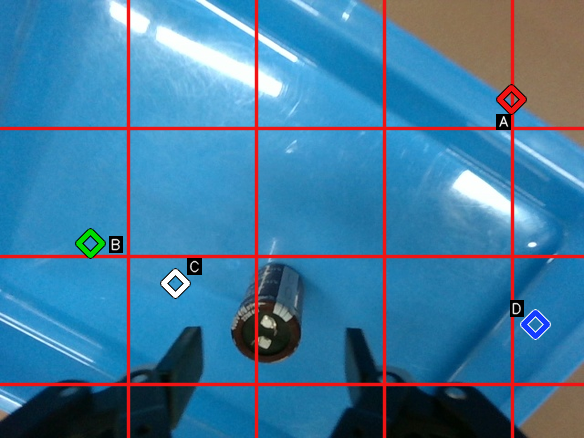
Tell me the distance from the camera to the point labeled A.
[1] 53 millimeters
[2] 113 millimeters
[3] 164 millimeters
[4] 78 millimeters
[3]
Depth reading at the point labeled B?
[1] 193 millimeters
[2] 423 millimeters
[1]
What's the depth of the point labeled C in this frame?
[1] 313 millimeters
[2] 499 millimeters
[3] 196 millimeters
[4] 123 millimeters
[3]
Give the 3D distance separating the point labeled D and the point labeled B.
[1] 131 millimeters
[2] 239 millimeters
[2]
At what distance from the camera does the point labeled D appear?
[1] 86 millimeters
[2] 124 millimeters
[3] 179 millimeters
[3]
